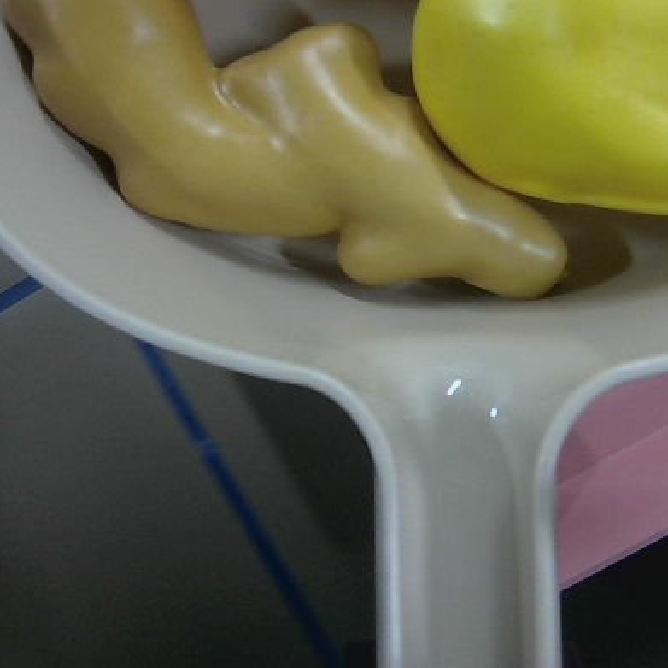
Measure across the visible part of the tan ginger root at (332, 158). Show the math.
Actual size ≈ 12.9 cm
Edge pixels: (3, 4), (563, 266)
Size in pixels = √((563 − 3)² + (266 − 4)²) = 618 px
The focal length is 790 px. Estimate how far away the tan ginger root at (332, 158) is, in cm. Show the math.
Depth = focal length × actual size / size in pixels = 790 × 12.9 / 618 = 16.5 cm
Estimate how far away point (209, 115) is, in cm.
16.4
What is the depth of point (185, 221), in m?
0.174
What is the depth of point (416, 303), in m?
0.175
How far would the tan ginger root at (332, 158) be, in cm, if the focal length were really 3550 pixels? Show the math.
Depth = focal length × actual size / size in pixels = 3550 × 12.9 / 618 = 74.1 cm
